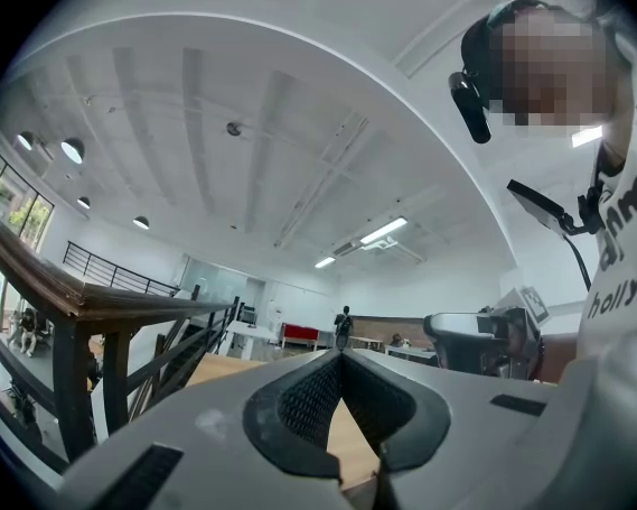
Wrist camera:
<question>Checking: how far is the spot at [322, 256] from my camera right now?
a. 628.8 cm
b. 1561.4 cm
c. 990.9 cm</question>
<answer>a</answer>
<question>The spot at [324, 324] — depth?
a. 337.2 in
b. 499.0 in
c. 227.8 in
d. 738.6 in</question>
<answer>c</answer>
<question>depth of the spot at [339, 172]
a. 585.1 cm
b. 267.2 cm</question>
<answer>b</answer>
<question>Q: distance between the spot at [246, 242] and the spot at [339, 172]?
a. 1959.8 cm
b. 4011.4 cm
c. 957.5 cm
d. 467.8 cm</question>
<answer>d</answer>
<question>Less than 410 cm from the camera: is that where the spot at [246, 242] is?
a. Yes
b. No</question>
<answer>b</answer>
